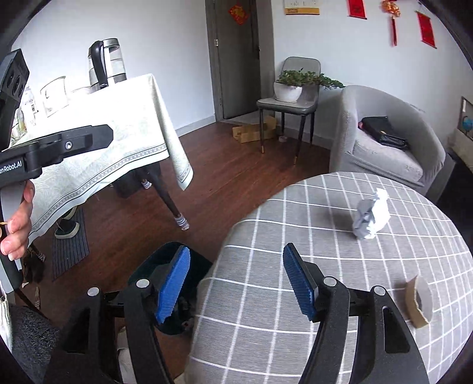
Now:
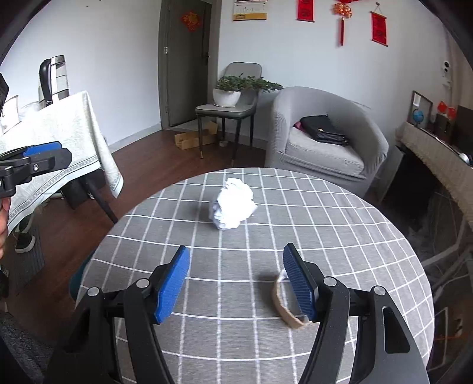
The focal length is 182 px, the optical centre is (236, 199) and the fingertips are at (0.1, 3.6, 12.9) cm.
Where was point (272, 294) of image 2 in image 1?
[408, 300]
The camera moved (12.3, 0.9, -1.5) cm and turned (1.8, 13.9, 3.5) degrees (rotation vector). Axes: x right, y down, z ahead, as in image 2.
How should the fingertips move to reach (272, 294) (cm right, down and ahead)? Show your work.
In image 1: (408, 300)
Lens distortion: too large to triangulate
Depth: about 15.8 cm
Right of the camera: about 3.6 cm
Down from the camera: about 9.3 cm
From the fingertips = (right, down, depth) - fingertips = (3.6, 9.3, 15.8) - (0.1, 3.6, 12.9) = (3.5, 5.7, 2.9) cm
Would the fingertips close on that exact spot? no
